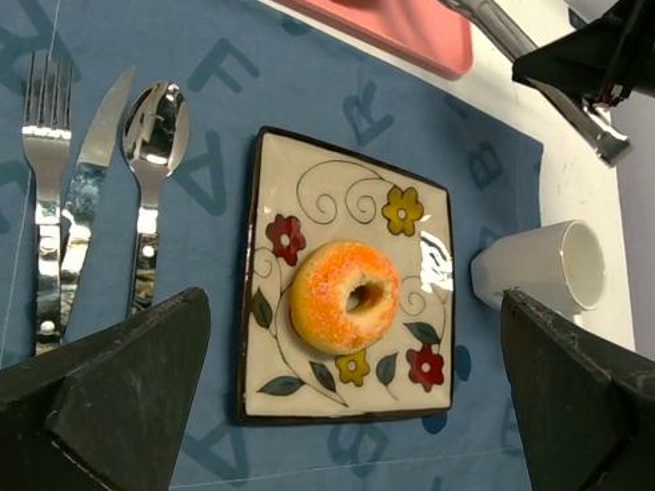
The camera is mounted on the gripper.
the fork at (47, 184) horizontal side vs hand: Left.
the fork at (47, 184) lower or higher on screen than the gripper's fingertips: Higher.
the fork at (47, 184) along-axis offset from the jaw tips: 13.2 cm.
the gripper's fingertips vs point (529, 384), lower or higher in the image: Higher.
